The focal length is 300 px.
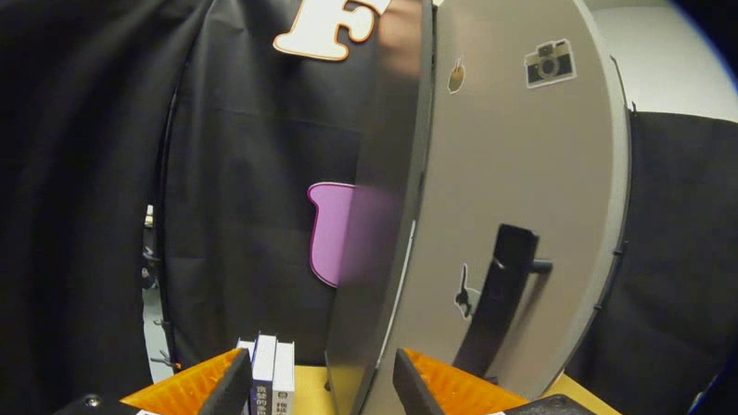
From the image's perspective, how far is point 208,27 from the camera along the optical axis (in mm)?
500

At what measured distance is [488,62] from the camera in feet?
0.788

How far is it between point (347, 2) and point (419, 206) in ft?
2.160

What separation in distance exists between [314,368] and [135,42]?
99.7cm

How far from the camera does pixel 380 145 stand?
477 millimetres

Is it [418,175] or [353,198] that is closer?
[418,175]

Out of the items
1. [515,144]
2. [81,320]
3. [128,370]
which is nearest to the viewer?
[515,144]

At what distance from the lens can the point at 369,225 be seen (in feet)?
1.572

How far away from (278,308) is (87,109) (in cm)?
66.5

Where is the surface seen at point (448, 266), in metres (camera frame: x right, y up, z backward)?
(0.079, -0.064, -0.279)

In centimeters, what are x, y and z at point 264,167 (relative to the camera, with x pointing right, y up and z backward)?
(-22.9, 10.5, -62.5)

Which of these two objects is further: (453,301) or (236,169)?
(236,169)

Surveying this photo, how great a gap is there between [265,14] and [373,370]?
87.4 cm

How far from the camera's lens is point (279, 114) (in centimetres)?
61.7

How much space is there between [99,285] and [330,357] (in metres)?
0.540

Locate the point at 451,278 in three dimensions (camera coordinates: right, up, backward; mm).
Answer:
(80, -75, -268)

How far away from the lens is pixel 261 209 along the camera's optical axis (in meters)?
0.634

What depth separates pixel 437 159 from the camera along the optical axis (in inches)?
13.04

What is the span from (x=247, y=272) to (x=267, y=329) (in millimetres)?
185

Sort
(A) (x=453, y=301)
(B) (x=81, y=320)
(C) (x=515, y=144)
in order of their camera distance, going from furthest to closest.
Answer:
(B) (x=81, y=320) → (A) (x=453, y=301) → (C) (x=515, y=144)

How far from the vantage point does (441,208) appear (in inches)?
12.11

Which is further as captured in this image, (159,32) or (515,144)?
(159,32)

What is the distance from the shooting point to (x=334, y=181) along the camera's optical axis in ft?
2.178
